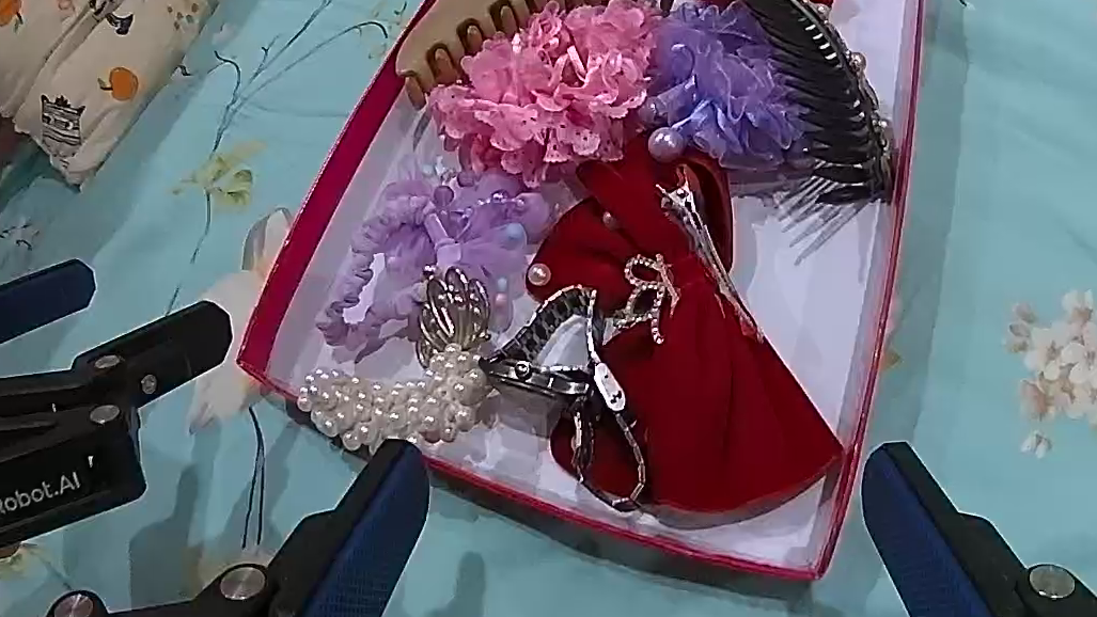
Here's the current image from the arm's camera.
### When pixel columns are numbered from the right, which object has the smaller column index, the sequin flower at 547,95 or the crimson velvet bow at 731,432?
the crimson velvet bow

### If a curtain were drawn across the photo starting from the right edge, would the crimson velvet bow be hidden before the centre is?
yes

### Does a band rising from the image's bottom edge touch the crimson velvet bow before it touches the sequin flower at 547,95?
yes

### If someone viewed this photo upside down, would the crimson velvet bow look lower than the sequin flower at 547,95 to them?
no

